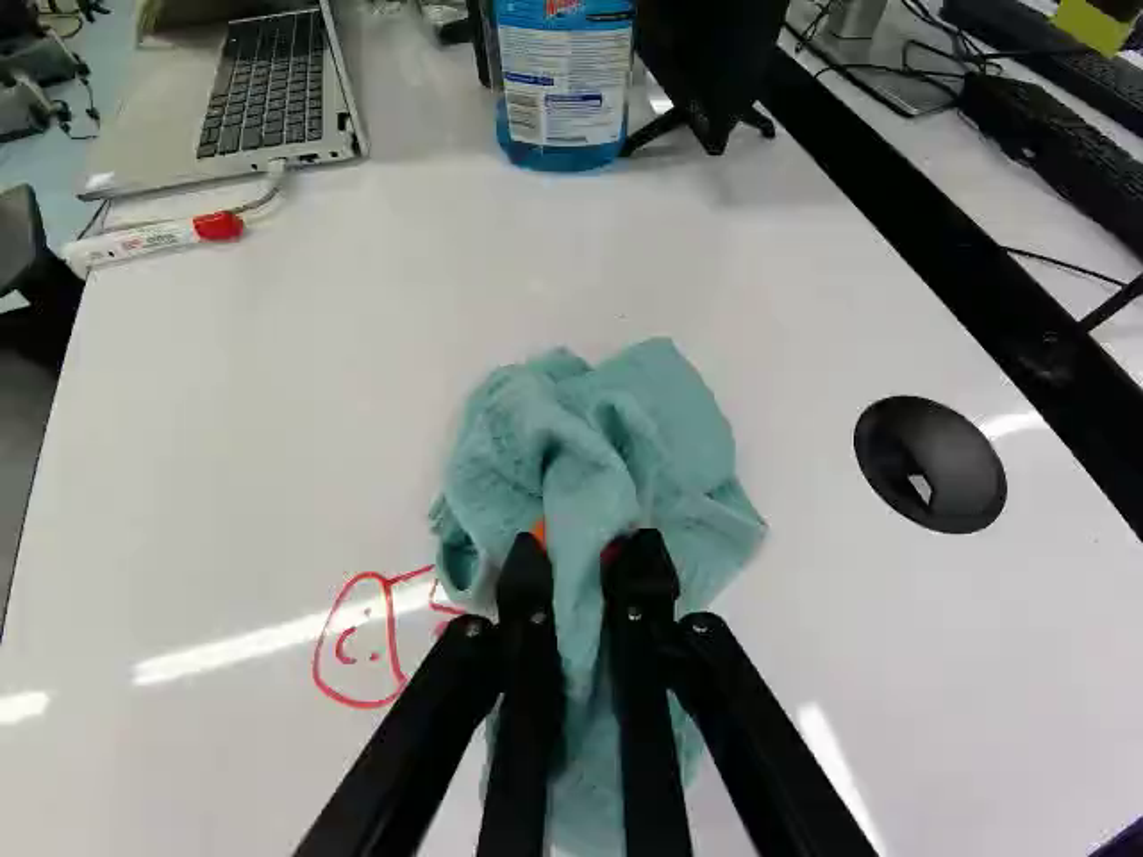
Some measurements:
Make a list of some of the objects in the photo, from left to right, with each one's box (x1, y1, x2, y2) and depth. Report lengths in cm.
red whiteboard marker: [63, 211, 245, 273], 30.4 cm
silver laptop: [79, 0, 368, 200], 37.8 cm
black keyboard: [196, 11, 327, 159], 38.3 cm
blue liquid bottle: [488, 0, 634, 171], 30.1 cm

